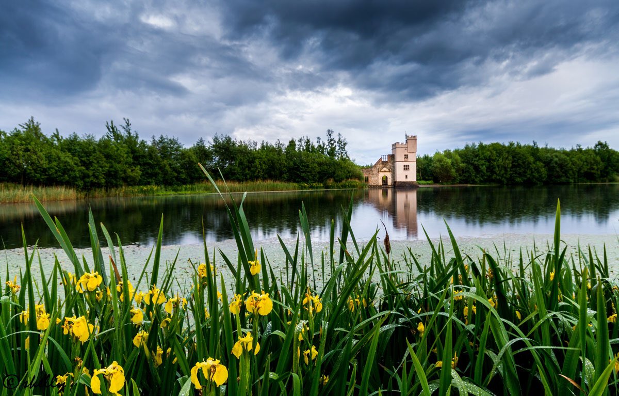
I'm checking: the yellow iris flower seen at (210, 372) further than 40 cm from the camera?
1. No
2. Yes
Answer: 2.
